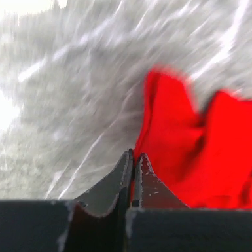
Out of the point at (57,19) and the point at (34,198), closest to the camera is the point at (57,19).
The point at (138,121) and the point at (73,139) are 59 millimeters apart.
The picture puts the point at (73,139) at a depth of 223 millimeters.
